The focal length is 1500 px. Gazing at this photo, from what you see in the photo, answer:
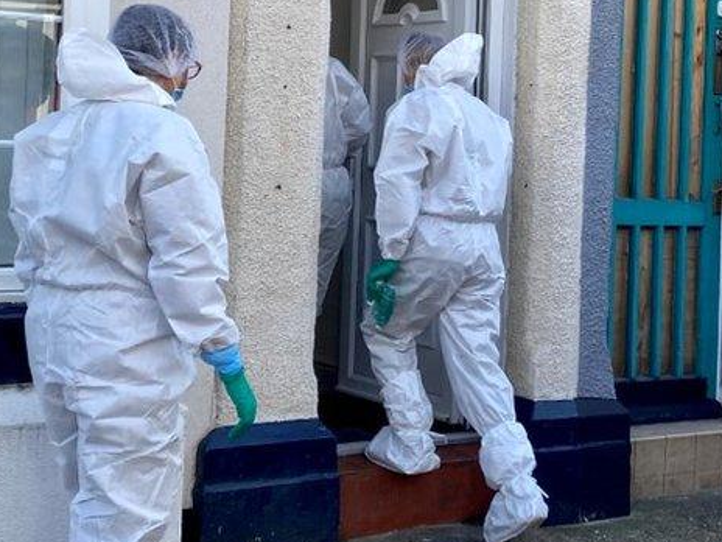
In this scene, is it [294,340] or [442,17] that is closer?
[294,340]

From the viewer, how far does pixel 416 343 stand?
6.45 metres

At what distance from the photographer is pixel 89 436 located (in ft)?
12.9

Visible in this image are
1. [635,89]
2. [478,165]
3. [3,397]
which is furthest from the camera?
[635,89]

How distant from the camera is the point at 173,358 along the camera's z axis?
157 inches

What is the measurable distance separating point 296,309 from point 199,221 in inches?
62.1

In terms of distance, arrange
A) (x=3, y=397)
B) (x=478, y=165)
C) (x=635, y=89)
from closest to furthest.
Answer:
(x=3, y=397) < (x=478, y=165) < (x=635, y=89)

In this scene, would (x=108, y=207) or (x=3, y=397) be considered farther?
(x=3, y=397)

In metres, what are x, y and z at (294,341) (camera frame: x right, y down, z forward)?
(-0.24, 0.25, 5.41)

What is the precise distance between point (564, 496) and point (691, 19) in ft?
7.71

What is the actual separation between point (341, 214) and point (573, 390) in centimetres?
131

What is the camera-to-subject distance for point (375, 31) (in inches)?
277

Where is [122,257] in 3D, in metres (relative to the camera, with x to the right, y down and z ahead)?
(-0.62, -0.03, 3.87)

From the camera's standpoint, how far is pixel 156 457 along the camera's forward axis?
3.97 meters

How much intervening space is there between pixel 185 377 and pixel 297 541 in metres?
1.59

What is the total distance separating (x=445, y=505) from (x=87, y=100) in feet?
8.80

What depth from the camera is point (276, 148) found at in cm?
531

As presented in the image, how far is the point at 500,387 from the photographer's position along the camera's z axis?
5.81 metres

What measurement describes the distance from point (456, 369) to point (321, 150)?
104 cm

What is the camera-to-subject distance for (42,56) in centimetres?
481

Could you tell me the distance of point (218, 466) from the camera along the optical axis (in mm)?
5235

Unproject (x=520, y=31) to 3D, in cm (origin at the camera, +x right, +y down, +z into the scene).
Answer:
(65, -98, 614)
